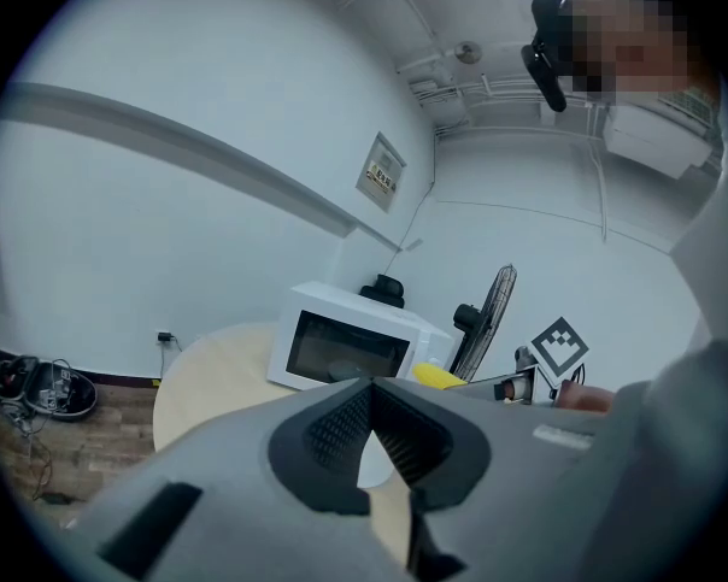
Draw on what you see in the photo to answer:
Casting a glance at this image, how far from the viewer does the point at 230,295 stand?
0.993m

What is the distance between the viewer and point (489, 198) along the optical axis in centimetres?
142.9

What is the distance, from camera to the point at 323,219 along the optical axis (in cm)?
130.6

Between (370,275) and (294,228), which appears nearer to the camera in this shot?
(294,228)

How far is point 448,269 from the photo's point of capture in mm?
1612

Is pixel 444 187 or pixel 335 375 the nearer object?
pixel 335 375

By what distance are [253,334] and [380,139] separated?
1.671 m

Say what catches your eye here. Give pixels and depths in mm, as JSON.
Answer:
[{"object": "corn cob", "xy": [436, 375], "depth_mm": 249}]

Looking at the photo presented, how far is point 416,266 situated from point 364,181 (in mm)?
972

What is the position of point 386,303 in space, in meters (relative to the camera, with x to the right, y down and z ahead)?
(0.210, 0.114, 1.699)

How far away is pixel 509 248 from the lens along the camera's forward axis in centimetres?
129.1

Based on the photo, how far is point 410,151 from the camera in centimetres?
151.7

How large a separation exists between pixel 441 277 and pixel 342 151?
52.88 inches

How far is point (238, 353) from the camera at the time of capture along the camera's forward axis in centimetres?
46.7

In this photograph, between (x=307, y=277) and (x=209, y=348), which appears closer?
(x=209, y=348)

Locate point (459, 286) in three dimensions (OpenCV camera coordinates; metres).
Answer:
(0.861, -0.044, 1.526)

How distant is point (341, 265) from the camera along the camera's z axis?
1472 mm

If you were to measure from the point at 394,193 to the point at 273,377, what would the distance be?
1711 millimetres
